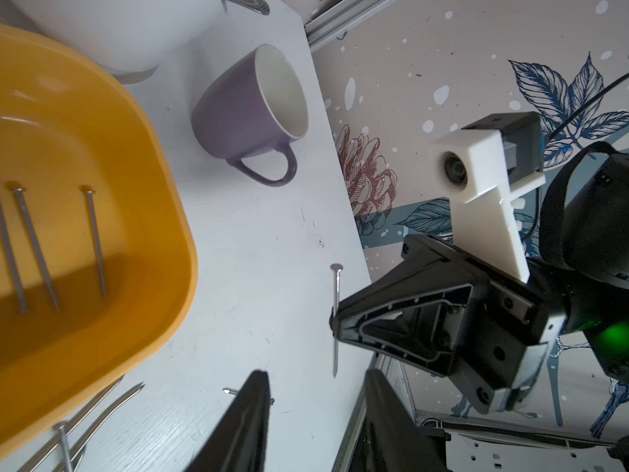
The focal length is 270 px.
[request] Give me the fingertip distance to the storage box near <182, 253>.
[reply] about 13.2 cm
